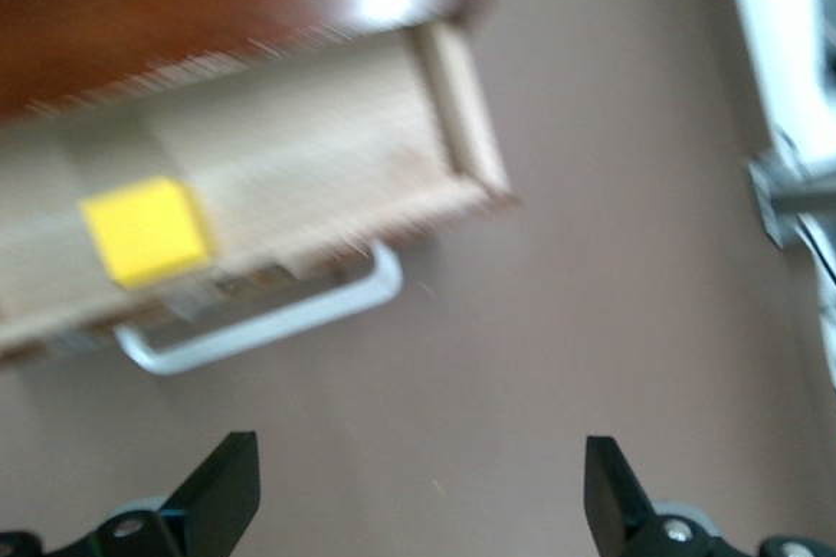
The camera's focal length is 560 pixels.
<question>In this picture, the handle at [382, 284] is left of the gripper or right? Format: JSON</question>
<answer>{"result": "left"}</answer>
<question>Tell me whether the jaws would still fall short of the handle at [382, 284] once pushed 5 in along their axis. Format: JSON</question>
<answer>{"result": true}</answer>
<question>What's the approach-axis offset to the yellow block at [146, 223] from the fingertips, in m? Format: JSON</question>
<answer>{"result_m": 0.157}</answer>
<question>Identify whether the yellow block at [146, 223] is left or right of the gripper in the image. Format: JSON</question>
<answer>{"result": "left"}</answer>
